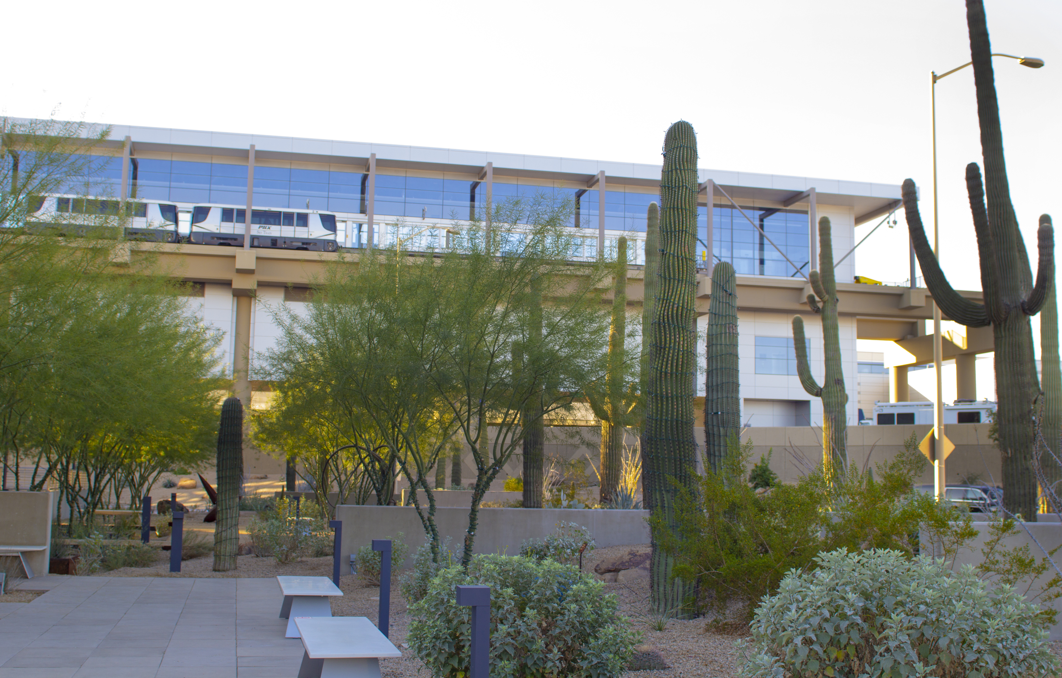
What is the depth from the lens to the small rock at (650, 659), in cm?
703.9
